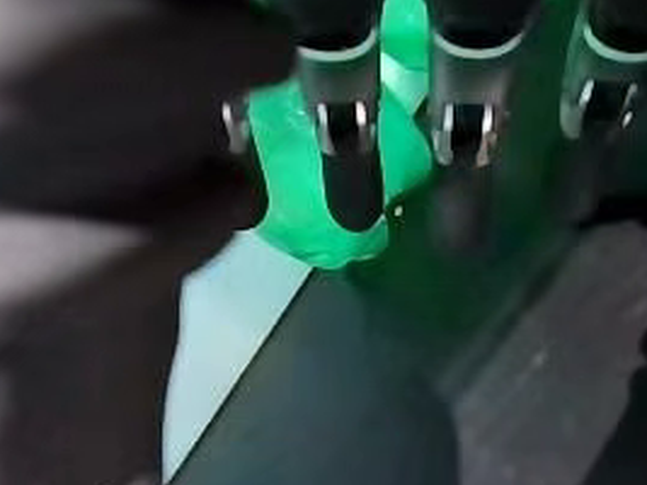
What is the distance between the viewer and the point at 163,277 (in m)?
0.062

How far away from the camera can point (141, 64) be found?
5.3cm

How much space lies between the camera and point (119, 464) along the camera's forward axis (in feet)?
0.217

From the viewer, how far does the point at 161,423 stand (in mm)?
71

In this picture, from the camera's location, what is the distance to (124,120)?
54 mm

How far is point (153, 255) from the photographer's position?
0.198 ft

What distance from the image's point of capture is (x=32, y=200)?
0.054 m

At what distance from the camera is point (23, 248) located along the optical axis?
0.055m
